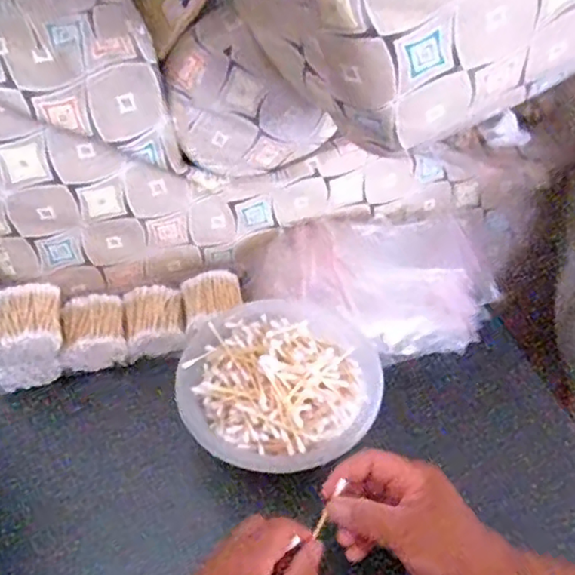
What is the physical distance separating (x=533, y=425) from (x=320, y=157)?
13.05 inches

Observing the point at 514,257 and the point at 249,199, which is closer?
the point at 249,199

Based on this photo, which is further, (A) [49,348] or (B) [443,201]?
(B) [443,201]

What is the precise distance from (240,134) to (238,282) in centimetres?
15.8

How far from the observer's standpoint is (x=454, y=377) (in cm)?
59.2

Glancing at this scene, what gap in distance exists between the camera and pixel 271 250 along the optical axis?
25.89 inches

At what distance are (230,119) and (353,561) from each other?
38.2 centimetres

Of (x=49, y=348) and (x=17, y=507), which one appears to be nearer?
(x=49, y=348)

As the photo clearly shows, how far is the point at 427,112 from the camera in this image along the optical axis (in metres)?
0.45

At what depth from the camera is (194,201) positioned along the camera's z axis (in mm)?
598

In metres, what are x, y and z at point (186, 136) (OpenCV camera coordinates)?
(-0.092, -0.138, 0.551)

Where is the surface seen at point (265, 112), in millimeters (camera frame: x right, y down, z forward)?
(-21, -162, 560)

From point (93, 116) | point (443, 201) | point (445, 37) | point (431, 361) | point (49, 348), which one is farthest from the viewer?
point (443, 201)

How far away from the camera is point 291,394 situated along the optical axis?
48.2 cm

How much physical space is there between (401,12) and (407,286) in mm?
303

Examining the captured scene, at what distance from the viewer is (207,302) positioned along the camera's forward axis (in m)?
0.60

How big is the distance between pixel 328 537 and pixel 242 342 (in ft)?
0.57

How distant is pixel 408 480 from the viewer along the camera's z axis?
423 mm

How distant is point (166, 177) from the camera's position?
0.57 metres

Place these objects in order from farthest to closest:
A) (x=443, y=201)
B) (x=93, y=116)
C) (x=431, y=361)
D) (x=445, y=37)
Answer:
(x=443, y=201), (x=431, y=361), (x=93, y=116), (x=445, y=37)

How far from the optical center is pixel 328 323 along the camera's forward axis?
1.805 ft

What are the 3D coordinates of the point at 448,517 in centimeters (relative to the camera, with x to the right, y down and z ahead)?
(11.0, 15.6, 41.2)

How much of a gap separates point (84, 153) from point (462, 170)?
42.8 cm
